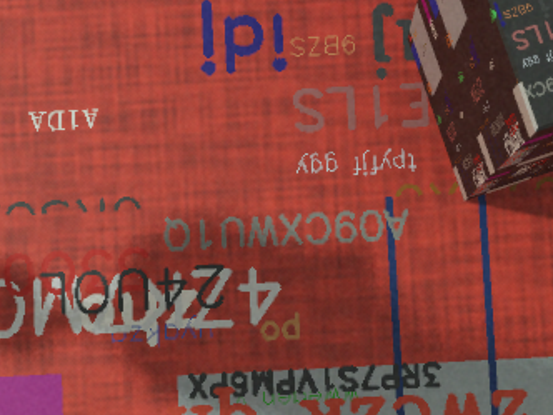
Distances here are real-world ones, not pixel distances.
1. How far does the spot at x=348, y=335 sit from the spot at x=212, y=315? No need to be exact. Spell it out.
Five centimetres
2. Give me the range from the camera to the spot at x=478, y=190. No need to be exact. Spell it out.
Forty-five centimetres
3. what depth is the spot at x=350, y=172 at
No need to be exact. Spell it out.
Forty-eight centimetres
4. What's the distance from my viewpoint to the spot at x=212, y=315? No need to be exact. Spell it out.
Forty-eight centimetres
